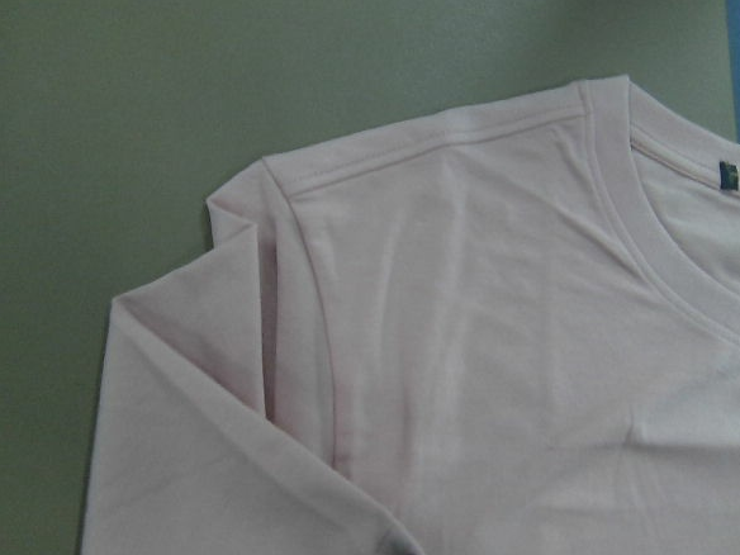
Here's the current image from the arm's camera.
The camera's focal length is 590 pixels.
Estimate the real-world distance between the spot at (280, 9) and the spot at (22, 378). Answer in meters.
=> 0.15
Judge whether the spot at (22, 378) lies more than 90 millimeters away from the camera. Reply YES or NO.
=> YES
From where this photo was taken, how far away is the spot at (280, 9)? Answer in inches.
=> 9
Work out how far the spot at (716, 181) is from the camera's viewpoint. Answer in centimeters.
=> 25
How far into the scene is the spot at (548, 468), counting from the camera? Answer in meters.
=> 0.21
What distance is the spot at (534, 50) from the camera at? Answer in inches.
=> 9
